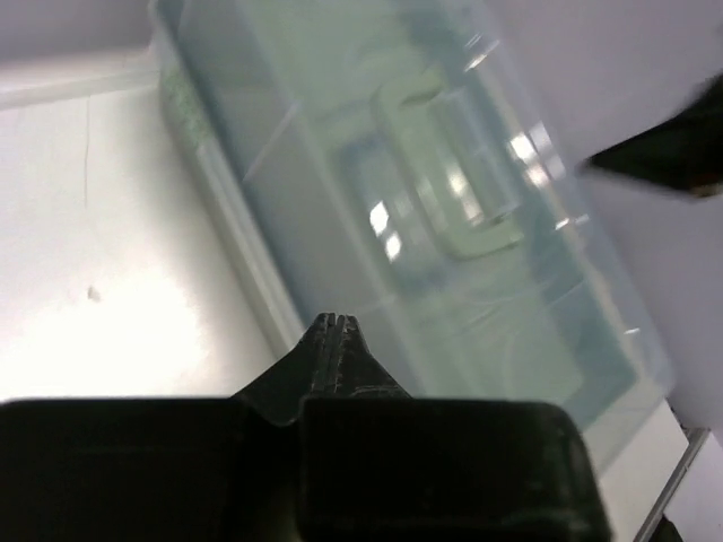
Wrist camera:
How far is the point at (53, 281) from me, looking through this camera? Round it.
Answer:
around 0.33 metres
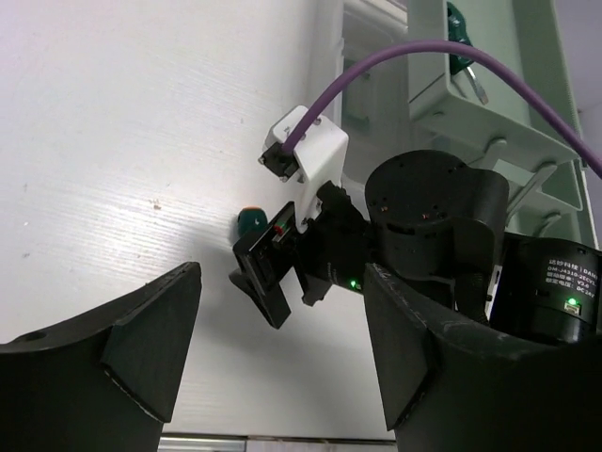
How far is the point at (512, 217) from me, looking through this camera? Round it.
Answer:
around 0.44 metres
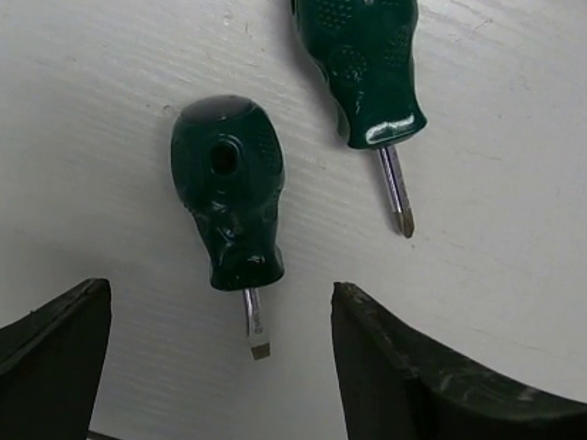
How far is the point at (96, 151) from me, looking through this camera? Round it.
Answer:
around 0.18 metres
